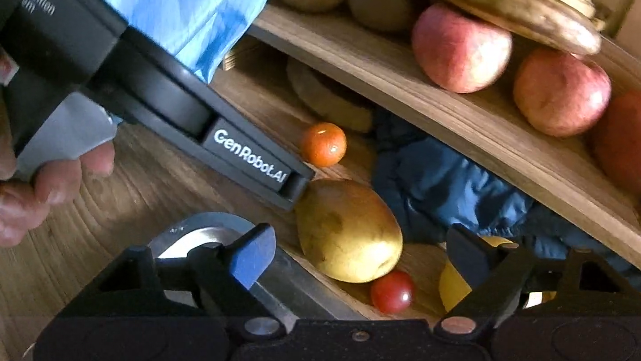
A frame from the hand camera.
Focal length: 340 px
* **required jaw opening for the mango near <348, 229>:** 0.053 m
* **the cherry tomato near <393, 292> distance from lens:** 0.168 m
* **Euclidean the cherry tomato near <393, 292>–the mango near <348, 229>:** 0.045 m
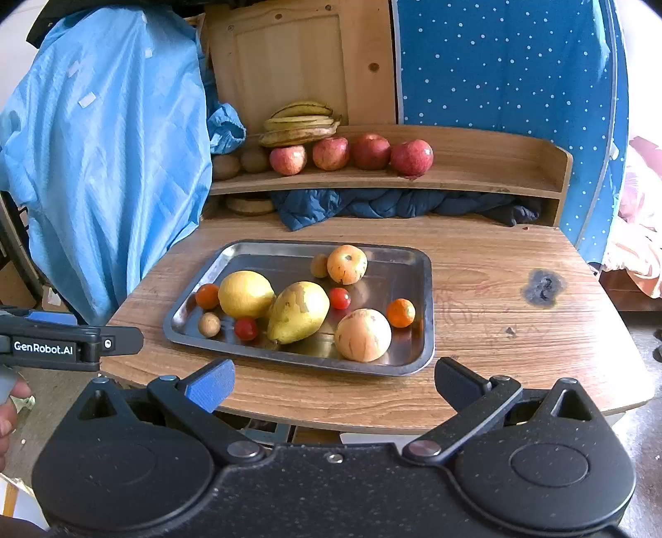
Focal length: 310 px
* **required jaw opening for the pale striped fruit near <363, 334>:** 0.052 m
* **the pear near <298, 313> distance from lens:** 0.290 m
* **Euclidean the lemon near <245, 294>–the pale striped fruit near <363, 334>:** 0.134 m
